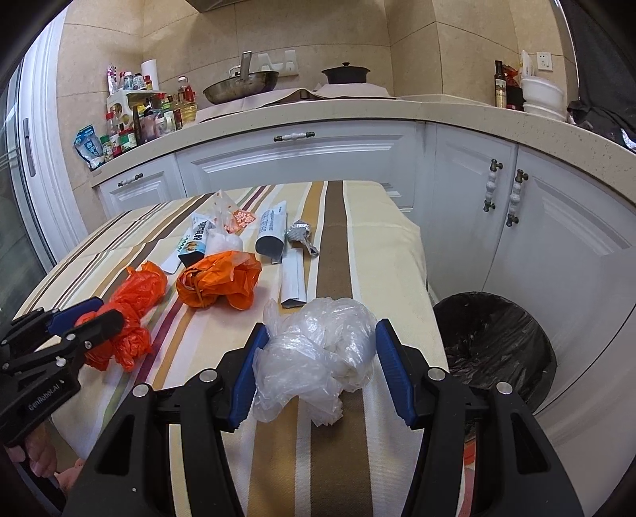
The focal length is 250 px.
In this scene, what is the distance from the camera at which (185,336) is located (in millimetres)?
171

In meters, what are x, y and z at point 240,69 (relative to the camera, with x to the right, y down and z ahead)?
(-0.259, -0.633, 0.558)

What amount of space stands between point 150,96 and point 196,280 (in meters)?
1.199

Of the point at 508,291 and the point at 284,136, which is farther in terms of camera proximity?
the point at 284,136

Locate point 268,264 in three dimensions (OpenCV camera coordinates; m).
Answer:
(-0.054, -0.003, 0.245)

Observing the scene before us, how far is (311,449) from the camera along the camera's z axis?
10.3 centimetres

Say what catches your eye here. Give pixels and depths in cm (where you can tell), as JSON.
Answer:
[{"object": "black-lined trash bin", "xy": [496, 341], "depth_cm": 38.3}, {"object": "crumpled clear plastic bag", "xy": [318, 358]}, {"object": "wok", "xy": [240, 90], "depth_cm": 67.5}, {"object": "folded white paper", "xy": [294, 278], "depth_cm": 21.1}]

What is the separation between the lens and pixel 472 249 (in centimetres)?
54.9

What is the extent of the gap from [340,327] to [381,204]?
280mm

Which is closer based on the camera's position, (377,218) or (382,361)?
(382,361)

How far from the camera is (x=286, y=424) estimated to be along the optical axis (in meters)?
0.116

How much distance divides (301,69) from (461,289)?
1.197 m

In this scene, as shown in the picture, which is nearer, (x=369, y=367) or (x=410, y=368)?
(x=410, y=368)

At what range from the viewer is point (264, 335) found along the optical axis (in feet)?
0.354

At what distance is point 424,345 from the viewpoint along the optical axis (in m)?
0.151

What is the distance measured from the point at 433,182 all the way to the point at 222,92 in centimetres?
81.6

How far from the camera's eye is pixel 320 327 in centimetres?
11.4

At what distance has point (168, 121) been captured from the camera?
65.4 centimetres
